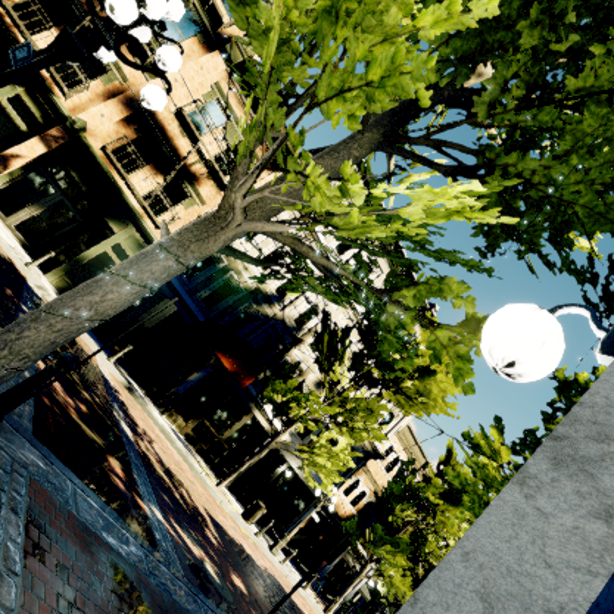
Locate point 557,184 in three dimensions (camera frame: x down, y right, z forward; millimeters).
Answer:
(-1152, 2369, 4193)

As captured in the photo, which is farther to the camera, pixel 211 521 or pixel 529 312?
pixel 211 521

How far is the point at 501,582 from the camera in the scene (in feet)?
3.23

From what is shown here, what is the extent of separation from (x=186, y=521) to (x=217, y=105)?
51.9 feet

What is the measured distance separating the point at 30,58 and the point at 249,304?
58.9 ft

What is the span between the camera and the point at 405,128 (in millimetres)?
6045

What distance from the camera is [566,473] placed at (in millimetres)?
1103

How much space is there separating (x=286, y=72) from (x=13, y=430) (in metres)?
4.55

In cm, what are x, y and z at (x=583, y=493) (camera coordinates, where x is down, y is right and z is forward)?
(44, 65, 104)

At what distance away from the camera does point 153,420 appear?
1751 cm

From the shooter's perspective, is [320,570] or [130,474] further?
[320,570]

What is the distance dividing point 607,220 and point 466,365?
2.01 metres

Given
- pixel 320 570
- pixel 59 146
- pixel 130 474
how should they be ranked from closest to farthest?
pixel 130 474
pixel 59 146
pixel 320 570

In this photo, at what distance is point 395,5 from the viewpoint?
2.24 m

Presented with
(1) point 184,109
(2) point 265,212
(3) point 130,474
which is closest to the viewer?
(2) point 265,212

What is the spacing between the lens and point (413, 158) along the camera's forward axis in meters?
4.50

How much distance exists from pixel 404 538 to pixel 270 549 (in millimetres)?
6789

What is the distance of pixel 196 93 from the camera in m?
19.1

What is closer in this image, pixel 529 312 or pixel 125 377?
pixel 529 312

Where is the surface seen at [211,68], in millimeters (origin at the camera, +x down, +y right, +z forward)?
(-9320, -3610, 18937)

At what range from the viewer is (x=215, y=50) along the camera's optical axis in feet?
62.8

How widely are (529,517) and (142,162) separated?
1991 cm

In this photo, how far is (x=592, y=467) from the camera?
1.08 metres
